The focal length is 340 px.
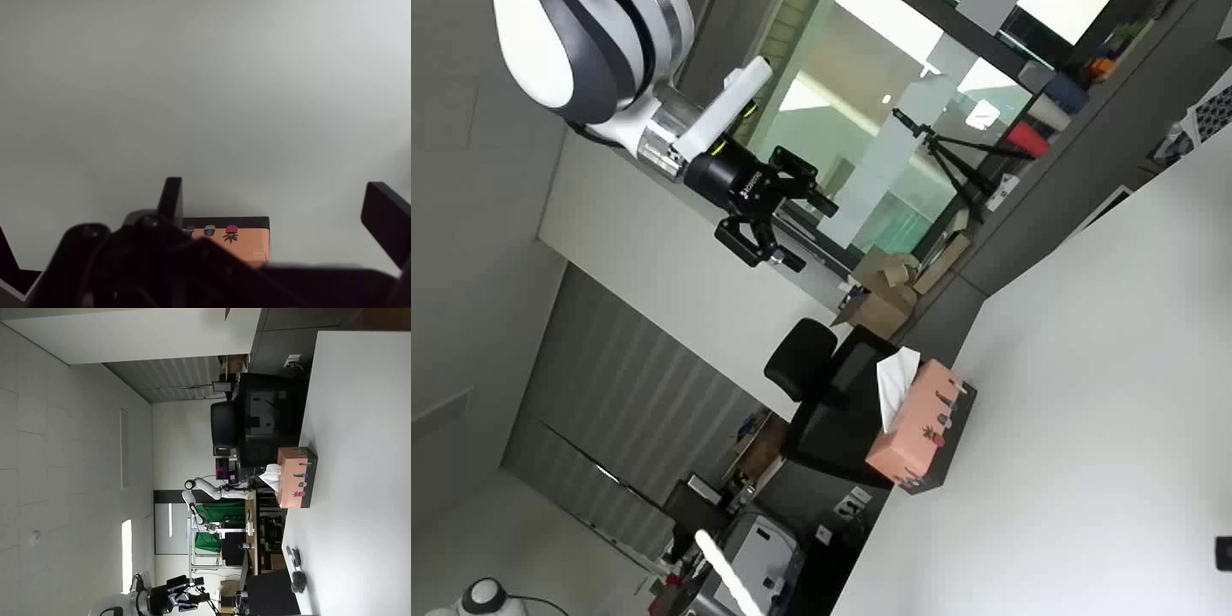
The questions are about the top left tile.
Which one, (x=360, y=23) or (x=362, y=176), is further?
(x=362, y=176)

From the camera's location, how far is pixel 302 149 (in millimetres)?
613

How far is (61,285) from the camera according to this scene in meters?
0.085

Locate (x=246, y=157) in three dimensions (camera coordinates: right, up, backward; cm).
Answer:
(7.8, -0.7, -64.0)

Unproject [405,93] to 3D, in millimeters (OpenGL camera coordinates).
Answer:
(321, 96, -536)

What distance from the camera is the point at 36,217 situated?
2.658 feet

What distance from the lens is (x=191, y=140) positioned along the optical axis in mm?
639

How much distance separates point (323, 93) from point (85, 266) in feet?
1.746

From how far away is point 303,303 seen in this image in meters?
0.072

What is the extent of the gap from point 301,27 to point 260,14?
0.066 m

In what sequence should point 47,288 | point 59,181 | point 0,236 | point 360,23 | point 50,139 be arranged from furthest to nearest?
point 0,236 > point 59,181 > point 50,139 > point 360,23 > point 47,288

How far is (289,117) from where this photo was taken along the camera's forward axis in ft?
1.918

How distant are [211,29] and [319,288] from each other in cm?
50.0

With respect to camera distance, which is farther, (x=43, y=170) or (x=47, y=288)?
(x=43, y=170)

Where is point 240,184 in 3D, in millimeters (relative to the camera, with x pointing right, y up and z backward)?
(69, -61, -675)

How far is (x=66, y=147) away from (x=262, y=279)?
682mm

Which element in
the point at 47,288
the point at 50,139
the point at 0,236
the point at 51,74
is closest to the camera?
the point at 47,288

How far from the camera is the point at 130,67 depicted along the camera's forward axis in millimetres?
583

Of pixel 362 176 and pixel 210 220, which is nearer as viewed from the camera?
pixel 362 176

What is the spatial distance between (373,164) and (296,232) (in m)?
0.213

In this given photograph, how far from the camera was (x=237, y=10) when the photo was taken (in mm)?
511

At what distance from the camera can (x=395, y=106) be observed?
21.58 inches

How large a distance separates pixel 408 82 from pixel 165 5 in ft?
1.310
